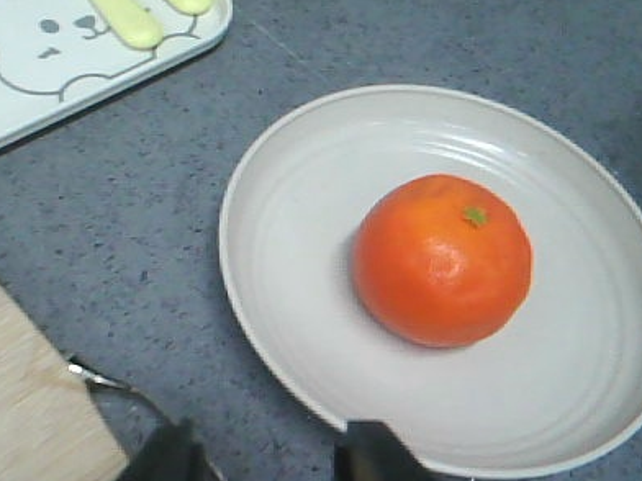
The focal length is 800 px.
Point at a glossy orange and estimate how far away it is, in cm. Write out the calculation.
Pixel: (441, 249)
Endpoints: (380, 200), (504, 324)
Apparent span = √((504 - 380)² + (324 - 200)²) = 175 px
Actual span ≈ 7.0 cm
Distance from the camera = focal length × actual span / apparent span = 800 × 7.0 / 175 = 32.0 cm
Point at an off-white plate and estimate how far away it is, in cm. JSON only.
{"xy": [542, 396], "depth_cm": 34.3}
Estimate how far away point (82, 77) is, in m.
0.40
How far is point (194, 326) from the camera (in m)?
0.34
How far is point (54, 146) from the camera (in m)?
0.38
